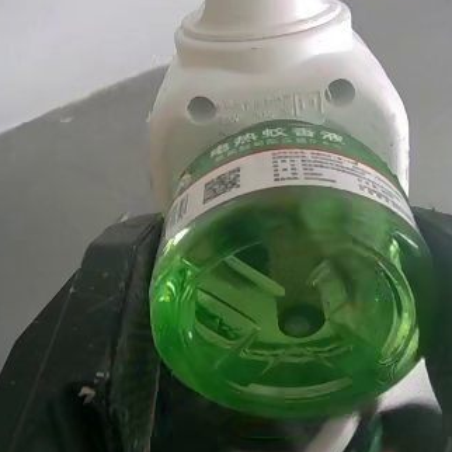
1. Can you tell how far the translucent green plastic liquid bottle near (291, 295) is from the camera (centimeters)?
About 7.9 centimeters.
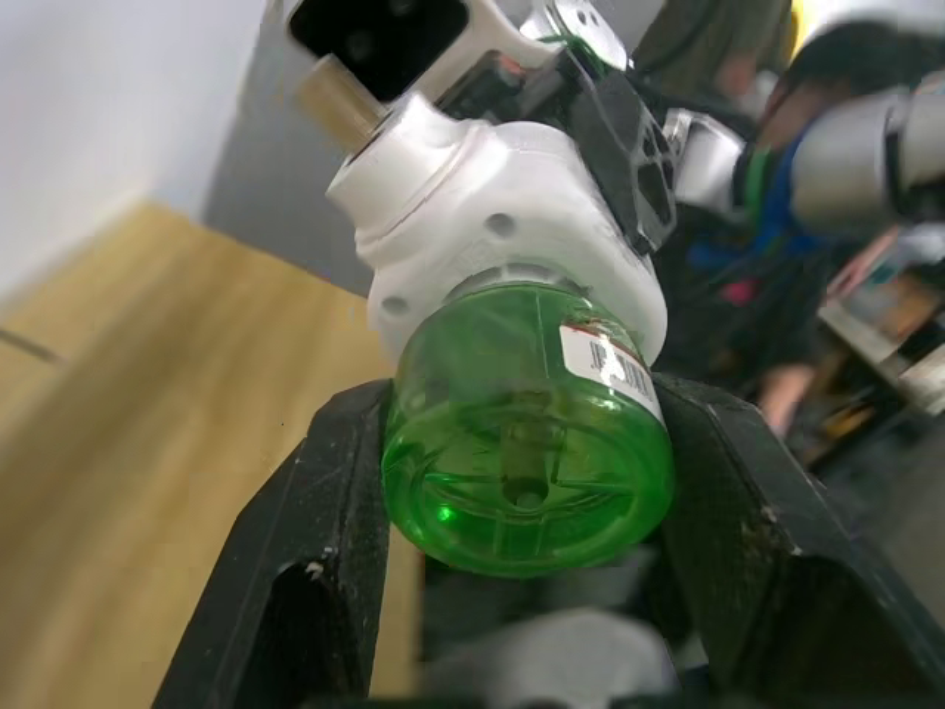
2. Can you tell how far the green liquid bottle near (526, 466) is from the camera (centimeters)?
About 8.1 centimeters.
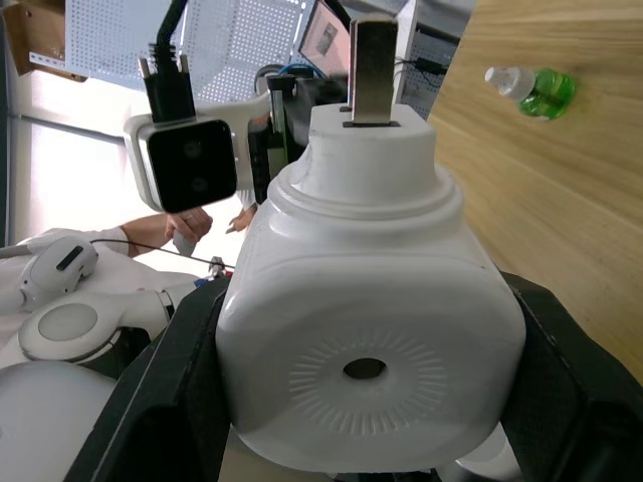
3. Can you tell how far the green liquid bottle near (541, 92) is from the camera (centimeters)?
About 36.6 centimeters.
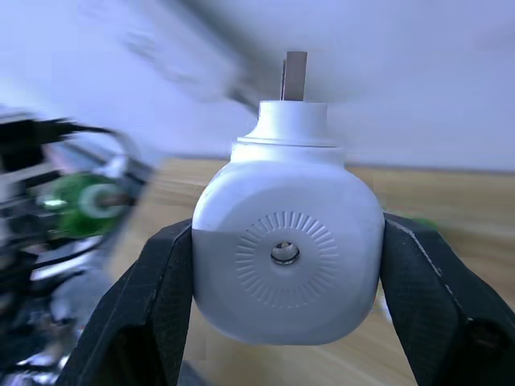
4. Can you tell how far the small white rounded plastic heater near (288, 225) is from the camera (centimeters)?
About 8.5 centimeters.
